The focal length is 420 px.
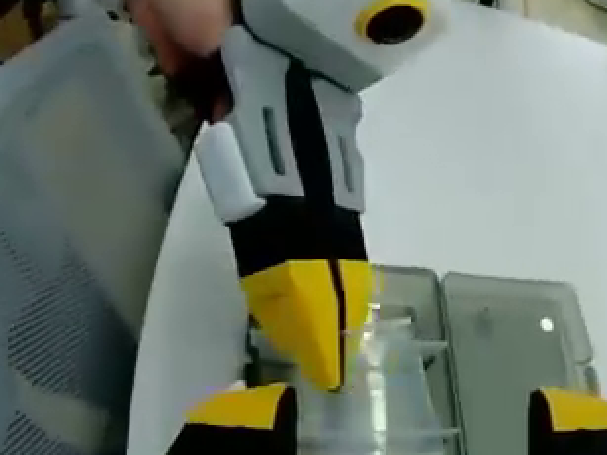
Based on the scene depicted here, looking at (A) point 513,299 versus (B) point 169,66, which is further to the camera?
(A) point 513,299

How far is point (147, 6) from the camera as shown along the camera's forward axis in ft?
0.55

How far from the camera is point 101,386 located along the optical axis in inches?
10.61

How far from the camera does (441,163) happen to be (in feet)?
1.26

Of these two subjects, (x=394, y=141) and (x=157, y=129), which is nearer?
(x=157, y=129)

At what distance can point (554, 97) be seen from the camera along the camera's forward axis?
0.49 metres

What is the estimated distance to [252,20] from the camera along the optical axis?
0.13m

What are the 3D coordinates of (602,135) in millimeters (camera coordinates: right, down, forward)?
(395, -125, 449)

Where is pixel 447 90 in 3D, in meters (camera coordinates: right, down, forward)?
(0.168, -0.166, 0.462)

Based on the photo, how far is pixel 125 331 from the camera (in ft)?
0.97

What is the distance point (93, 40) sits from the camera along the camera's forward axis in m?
0.25

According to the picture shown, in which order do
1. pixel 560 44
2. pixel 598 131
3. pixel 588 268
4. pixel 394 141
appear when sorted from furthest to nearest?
pixel 560 44 > pixel 598 131 > pixel 394 141 > pixel 588 268

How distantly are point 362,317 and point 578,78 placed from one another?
0.63 metres

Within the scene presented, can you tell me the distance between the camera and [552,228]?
34.3 centimetres

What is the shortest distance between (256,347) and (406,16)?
17.7 cm

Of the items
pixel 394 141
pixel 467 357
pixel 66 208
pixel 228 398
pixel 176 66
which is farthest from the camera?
pixel 394 141

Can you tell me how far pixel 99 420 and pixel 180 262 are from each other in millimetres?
137

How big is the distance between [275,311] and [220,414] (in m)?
0.05

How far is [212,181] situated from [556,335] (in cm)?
25.4

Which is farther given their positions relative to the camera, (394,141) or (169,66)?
(394,141)

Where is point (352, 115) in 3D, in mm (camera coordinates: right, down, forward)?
(22, -51, 187)

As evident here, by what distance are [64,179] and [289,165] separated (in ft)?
0.67

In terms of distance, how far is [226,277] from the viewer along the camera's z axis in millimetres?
298
